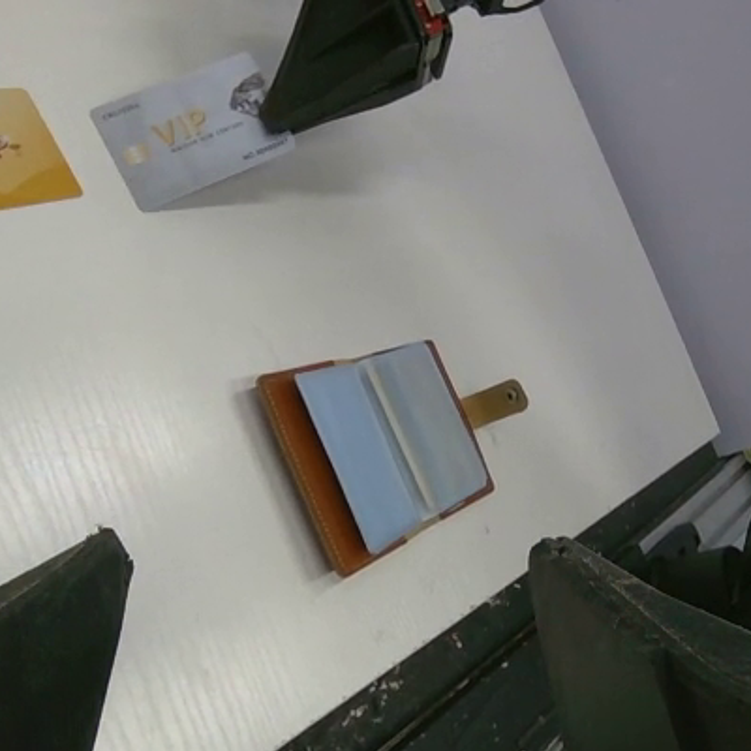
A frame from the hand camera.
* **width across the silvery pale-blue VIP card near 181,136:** 5.1cm.
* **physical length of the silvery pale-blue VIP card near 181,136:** 7.9cm.
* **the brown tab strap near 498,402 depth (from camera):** 45.9cm.
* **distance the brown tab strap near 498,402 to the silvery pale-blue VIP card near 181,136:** 23.6cm.
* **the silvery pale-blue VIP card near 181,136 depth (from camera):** 35.5cm.
